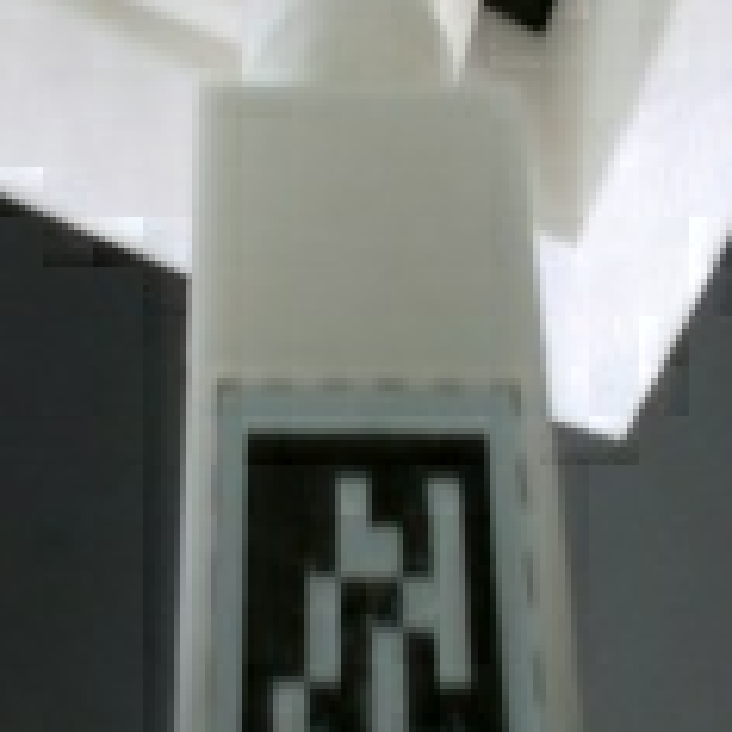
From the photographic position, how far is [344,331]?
74mm

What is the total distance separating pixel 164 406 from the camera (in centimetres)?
19.4

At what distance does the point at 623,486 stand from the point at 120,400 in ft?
0.342

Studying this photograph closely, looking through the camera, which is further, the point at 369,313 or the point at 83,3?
the point at 83,3

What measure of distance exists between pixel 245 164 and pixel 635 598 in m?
0.167

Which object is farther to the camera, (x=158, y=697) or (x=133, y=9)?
(x=158, y=697)

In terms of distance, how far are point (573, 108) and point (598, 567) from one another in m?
0.086

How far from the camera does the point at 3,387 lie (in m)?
0.190

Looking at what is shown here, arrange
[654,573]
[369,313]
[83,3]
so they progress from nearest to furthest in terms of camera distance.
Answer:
[369,313] < [83,3] < [654,573]

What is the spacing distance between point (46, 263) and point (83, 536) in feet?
0.144

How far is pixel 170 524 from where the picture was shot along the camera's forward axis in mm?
208

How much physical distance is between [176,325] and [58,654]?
0.068 metres

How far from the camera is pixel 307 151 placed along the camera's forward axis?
0.077 meters

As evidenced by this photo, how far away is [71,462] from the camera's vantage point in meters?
0.199

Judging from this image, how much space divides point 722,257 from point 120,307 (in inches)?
4.39

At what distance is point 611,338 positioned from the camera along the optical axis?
151 mm

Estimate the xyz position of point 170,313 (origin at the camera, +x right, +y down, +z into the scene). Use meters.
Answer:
(-0.037, -0.006, 0.184)

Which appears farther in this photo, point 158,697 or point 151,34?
point 158,697

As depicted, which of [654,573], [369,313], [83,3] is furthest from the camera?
[654,573]

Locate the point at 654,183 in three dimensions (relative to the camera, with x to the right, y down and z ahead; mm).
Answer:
(40, -14, 139)

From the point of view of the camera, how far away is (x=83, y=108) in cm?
12.9

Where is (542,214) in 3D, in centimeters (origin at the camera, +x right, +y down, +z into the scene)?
(2.6, -1.2, 14.5)

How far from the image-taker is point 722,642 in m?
0.231
